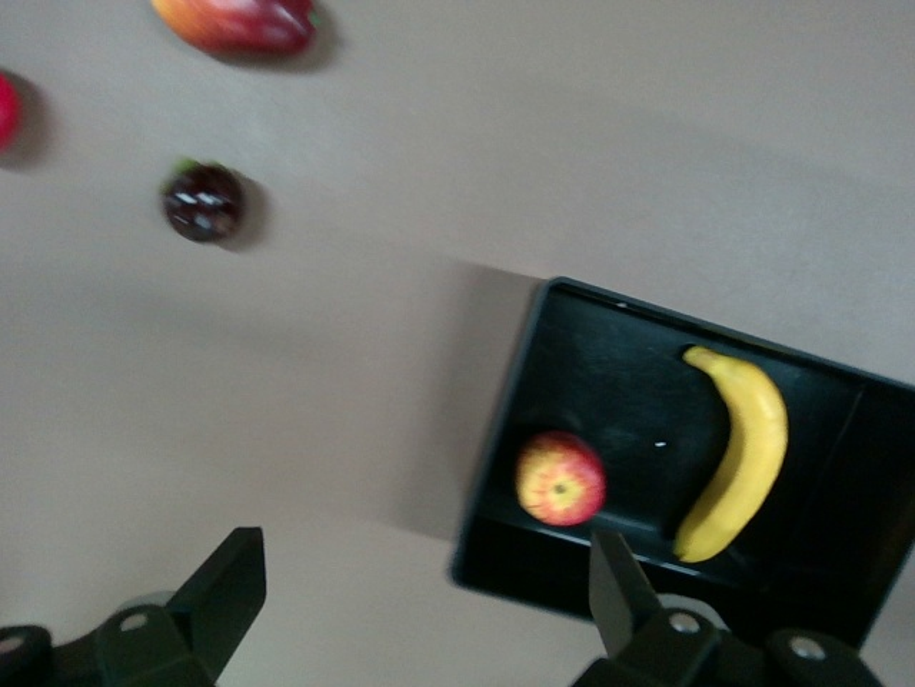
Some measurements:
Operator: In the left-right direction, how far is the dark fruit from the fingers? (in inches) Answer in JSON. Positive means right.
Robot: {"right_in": -7.1}
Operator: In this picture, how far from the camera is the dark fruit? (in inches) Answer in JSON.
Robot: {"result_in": 16.0}
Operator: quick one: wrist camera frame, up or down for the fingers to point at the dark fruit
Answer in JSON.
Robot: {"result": "up"}
